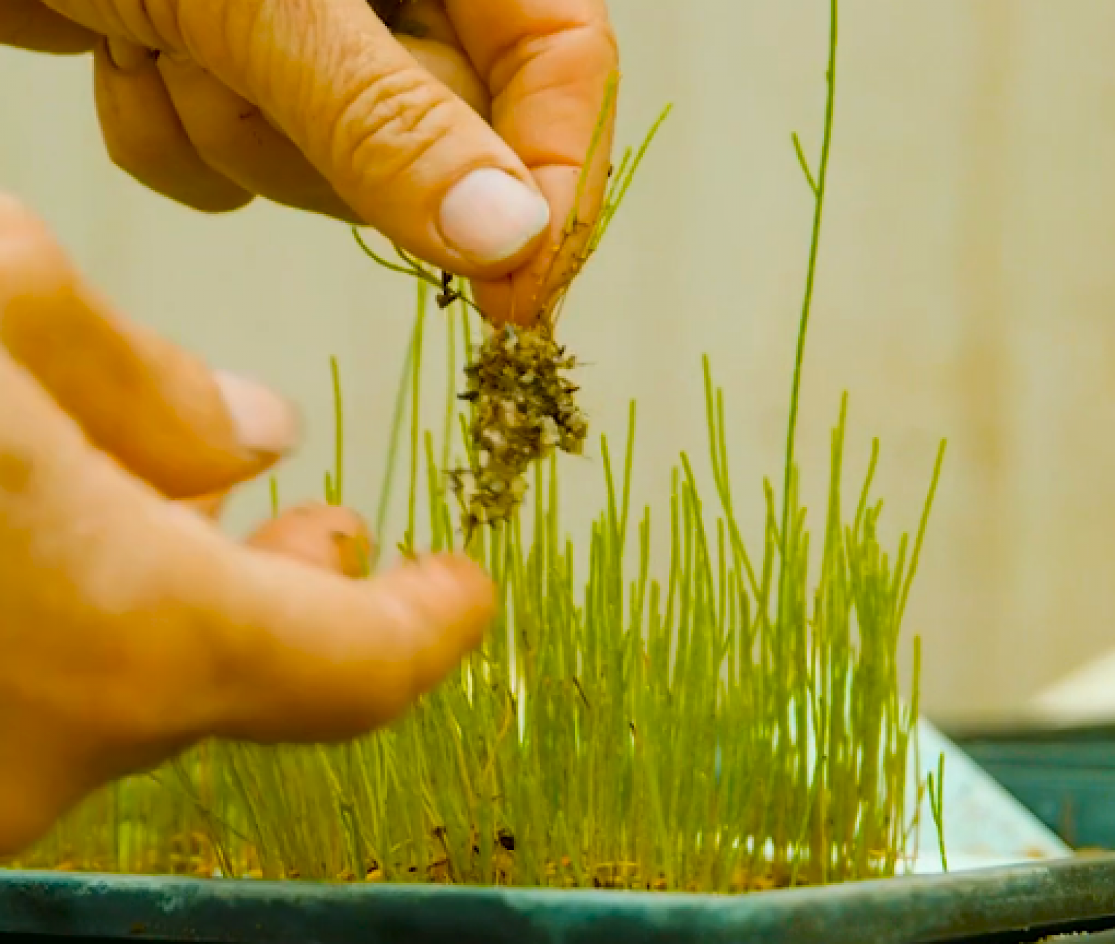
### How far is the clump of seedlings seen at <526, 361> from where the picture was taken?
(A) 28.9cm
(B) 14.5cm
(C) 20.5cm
(A) 28.9cm

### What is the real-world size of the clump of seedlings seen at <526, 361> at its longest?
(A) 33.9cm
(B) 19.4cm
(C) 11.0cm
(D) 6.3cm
(D) 6.3cm

